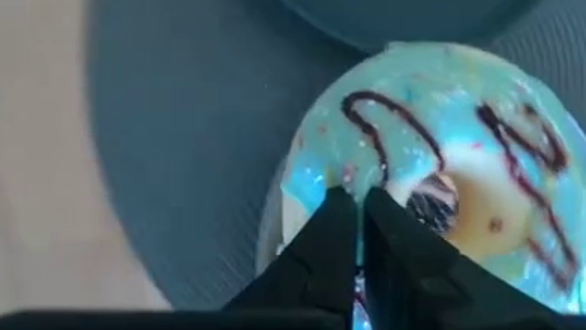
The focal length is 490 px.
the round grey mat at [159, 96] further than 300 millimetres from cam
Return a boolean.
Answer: false
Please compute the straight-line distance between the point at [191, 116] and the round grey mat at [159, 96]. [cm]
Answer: 1.7 centimetres
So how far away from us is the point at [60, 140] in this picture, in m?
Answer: 0.217 metres
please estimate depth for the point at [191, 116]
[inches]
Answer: 9.0 inches
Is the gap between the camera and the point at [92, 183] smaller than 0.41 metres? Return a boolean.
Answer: true
